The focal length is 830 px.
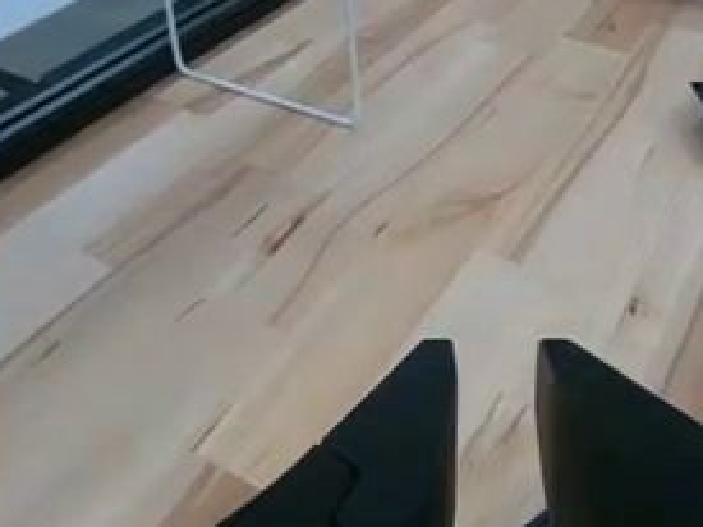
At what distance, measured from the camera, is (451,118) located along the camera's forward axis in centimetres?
45.7

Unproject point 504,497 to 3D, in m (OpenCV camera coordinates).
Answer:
(0.052, 0.079, 0.278)

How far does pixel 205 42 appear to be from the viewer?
52.3cm

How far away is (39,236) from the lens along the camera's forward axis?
39.5cm

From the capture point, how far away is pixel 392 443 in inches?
2.96

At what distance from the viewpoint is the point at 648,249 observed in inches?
14.46

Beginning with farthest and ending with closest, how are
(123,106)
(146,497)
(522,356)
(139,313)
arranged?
(123,106)
(139,313)
(522,356)
(146,497)

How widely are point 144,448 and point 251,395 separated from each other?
4.2cm

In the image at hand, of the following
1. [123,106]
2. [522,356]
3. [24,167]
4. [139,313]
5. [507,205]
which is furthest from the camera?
[123,106]

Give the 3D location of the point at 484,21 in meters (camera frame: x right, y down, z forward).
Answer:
(0.089, -0.161, 0.543)

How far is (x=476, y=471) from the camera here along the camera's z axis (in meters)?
0.286

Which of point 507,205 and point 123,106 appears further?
point 123,106

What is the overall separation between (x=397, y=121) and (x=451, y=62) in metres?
0.075

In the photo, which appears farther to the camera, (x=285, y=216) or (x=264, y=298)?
(x=285, y=216)

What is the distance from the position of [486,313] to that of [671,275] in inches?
3.38

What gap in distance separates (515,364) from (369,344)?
0.058 meters

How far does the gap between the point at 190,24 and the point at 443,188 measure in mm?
214

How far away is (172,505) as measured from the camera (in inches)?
11.24

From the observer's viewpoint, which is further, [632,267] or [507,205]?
[507,205]

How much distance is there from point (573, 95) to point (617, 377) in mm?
405

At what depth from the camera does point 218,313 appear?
1.152ft

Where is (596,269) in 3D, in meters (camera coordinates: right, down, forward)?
(0.109, 0.003, 0.359)

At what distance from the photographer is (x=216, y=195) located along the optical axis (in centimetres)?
41.3
